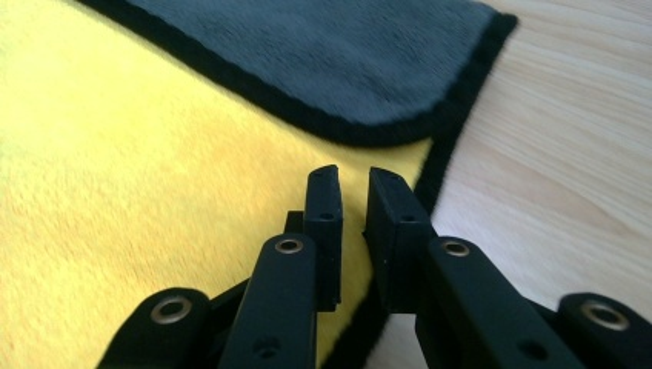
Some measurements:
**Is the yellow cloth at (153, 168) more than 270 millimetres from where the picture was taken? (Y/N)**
N

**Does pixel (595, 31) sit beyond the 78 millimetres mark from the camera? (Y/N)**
Y

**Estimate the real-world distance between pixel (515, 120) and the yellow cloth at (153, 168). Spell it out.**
One hundred forty-three millimetres

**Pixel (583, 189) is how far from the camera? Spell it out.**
One hundred thirty millimetres

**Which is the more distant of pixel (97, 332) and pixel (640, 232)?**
Pixel (640, 232)

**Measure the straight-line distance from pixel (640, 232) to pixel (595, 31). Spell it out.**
One hundred nine millimetres

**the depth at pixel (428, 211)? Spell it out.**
One hundred twelve millimetres

